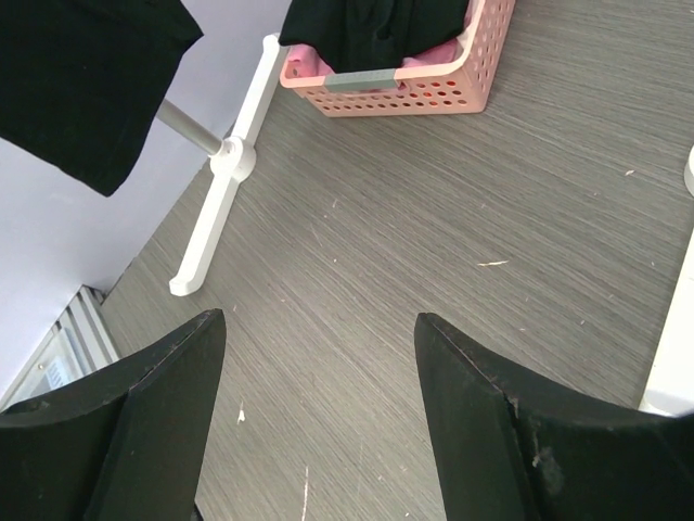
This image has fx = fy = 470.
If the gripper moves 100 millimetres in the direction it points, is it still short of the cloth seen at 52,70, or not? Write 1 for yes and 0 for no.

1

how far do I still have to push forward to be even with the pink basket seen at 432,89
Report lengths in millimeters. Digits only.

321

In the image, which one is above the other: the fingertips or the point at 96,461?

the fingertips

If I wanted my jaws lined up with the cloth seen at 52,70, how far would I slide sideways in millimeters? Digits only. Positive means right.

-182

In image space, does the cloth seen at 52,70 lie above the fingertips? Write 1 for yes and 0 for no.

1

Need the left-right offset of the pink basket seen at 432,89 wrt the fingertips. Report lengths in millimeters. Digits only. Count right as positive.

102

